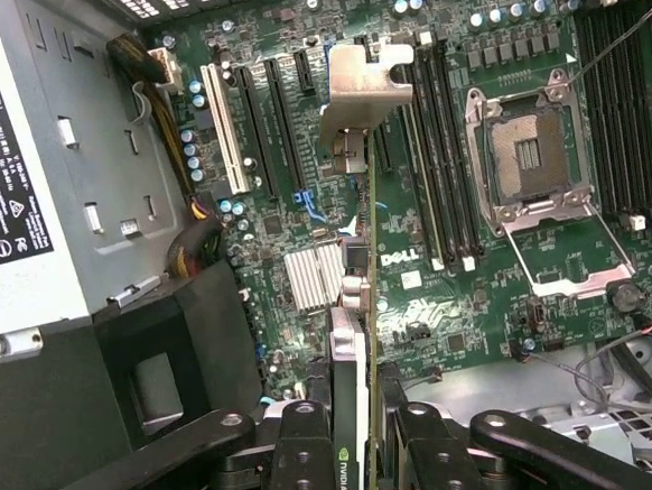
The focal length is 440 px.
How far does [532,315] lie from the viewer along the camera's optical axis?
31.0cm

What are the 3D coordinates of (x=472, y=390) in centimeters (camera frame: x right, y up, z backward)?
(11.5, -11.5, -34.7)

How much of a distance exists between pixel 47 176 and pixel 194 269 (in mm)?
98

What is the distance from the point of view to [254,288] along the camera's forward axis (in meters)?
0.32

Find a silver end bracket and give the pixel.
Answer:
(368,74)

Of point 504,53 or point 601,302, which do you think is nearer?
point 504,53

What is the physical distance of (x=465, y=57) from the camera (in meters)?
0.29

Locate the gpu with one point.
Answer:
[351, 350]

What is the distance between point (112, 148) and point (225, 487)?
19.0 cm

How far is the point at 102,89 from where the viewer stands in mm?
231

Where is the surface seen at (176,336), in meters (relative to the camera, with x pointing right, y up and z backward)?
(-0.069, -0.042, -0.202)

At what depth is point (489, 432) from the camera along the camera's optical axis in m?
0.10

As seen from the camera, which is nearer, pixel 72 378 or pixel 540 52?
pixel 72 378

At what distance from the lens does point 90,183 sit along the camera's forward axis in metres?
0.20

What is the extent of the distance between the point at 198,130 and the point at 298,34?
0.09m

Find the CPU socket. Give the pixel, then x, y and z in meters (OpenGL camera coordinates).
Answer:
(530, 158), at (0.140, 0.059, -0.300)

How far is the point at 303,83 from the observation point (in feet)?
0.96

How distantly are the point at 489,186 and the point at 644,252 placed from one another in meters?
0.13

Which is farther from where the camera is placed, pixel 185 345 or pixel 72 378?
pixel 185 345

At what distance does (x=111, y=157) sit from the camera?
8.83 inches
